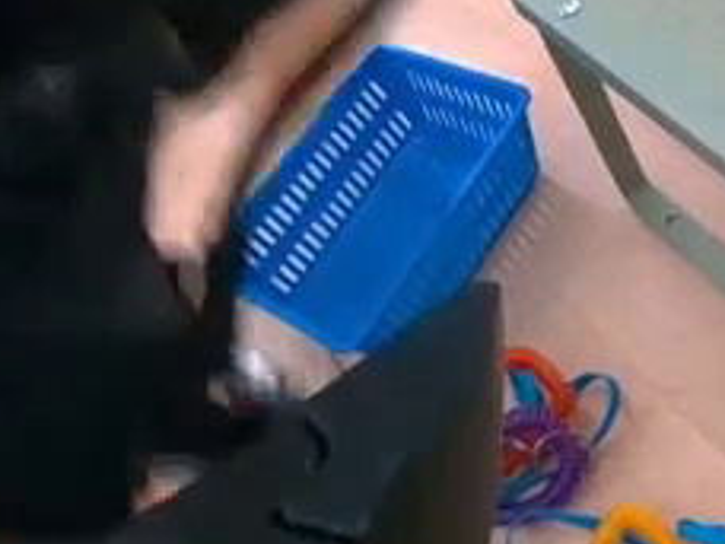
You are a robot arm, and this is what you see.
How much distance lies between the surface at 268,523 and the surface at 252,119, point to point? 172 mm
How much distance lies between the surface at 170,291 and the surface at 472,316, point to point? 99 mm
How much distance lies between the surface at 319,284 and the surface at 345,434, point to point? 491 mm
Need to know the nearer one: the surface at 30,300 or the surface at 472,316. the surface at 472,316
